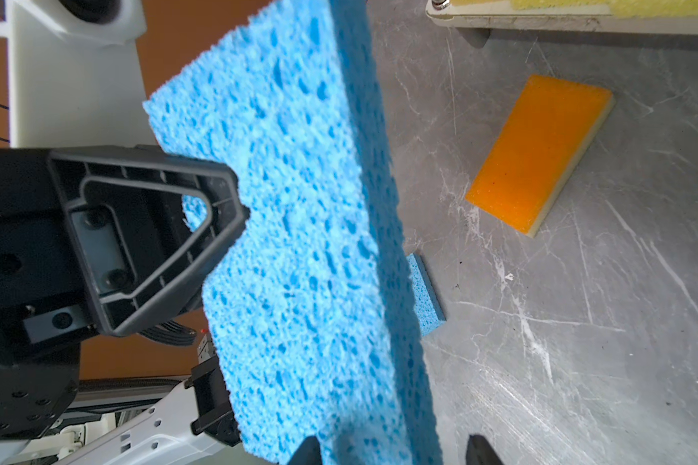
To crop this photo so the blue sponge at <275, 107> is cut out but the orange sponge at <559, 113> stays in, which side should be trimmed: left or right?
left

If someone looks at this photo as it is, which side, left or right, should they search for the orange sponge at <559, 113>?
right

